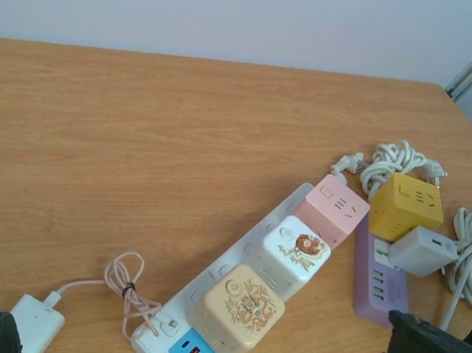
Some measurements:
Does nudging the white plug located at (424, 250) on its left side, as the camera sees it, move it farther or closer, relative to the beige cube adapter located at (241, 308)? farther
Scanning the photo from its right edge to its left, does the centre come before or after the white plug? after
